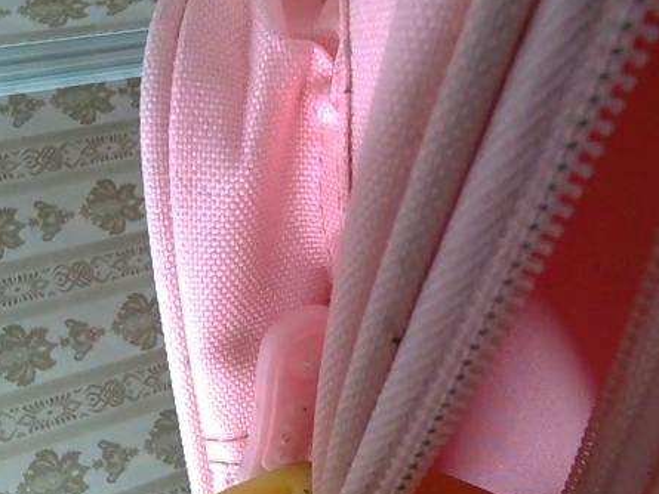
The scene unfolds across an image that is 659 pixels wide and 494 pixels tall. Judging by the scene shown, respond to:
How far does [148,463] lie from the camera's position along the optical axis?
64.4cm

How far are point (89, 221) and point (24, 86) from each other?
0.175 metres

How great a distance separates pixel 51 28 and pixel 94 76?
0.069 m

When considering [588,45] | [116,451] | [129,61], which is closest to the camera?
[588,45]

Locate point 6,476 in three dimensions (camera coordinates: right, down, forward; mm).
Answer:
(-342, 244, 600)

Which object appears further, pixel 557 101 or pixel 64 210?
pixel 64 210

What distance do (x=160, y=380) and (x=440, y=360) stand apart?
0.656 metres

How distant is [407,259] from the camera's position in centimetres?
6.2

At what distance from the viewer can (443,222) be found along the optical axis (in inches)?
2.37

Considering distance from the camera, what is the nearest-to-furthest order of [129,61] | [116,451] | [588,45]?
[588,45], [116,451], [129,61]

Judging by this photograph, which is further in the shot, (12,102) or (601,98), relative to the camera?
(12,102)

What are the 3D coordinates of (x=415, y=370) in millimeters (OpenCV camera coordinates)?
(9, 13, 61)

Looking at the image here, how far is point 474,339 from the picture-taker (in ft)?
0.194

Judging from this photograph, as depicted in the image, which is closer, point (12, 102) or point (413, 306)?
point (413, 306)

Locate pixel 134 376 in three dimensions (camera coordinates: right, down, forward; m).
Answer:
(-0.224, 0.149, 0.658)

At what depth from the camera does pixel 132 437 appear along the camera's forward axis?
2.117 feet

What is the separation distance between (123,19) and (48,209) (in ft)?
0.776

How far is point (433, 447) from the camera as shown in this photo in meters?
0.062

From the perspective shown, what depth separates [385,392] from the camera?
2.51 inches

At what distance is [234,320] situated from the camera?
0.343ft

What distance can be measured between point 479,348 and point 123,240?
677mm

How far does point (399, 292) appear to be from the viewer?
0.063m

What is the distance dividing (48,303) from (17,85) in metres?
0.258
